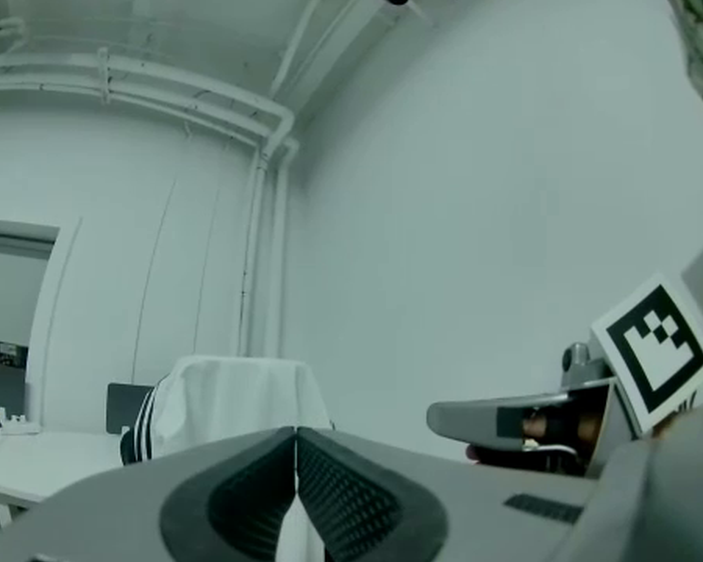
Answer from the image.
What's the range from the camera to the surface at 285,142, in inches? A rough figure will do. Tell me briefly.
The range from the camera to the surface at 285,142 is 64 in.
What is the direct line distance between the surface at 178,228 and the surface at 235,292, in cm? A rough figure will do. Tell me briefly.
The 3D distance between the surface at 178,228 and the surface at 235,292 comes to 53 cm.
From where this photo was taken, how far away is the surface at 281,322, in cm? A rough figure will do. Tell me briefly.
The surface at 281,322 lies at roughly 142 cm from the camera.
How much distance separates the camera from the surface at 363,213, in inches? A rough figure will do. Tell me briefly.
From the lens, the surface at 363,213 is about 52 in away.
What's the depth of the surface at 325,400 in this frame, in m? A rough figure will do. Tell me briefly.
From the viewpoint of this photo, the surface at 325,400 is 1.22 m away.
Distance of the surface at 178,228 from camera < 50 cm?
Nope
